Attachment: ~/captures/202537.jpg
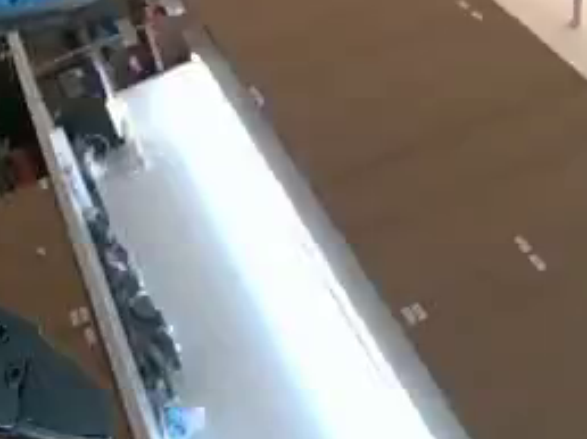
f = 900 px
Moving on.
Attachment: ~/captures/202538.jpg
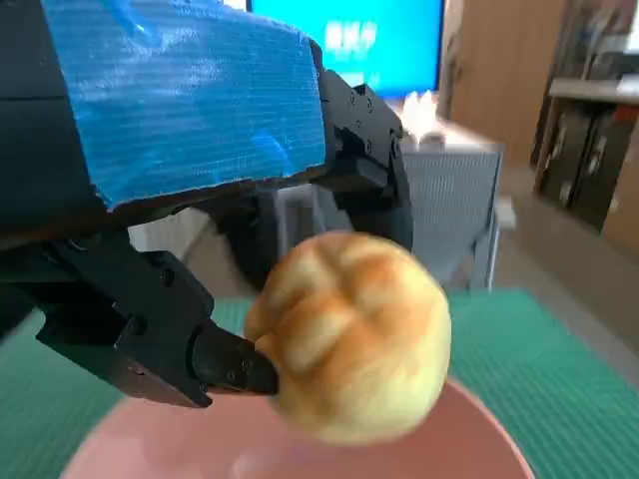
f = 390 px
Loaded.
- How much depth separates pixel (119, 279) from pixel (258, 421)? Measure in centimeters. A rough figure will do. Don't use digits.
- sixteen centimetres
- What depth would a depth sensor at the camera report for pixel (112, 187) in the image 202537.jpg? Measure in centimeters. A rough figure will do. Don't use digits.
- three hundred seven centimetres
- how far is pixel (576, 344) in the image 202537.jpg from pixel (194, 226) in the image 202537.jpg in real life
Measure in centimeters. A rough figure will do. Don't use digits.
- one hundred twenty-five centimetres
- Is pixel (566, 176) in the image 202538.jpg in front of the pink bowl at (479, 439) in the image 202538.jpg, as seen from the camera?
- no
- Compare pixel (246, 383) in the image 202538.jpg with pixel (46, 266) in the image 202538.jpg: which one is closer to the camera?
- pixel (46, 266) in the image 202538.jpg
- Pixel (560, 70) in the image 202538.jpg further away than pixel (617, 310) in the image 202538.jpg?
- yes
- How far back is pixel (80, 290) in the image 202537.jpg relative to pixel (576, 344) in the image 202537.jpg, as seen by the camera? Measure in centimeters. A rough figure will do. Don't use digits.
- thirty-seven centimetres
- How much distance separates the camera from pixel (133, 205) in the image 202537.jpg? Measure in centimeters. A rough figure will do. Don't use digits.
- three hundred one centimetres
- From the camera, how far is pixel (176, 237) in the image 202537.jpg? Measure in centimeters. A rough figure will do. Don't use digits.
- two hundred ninety-two centimetres
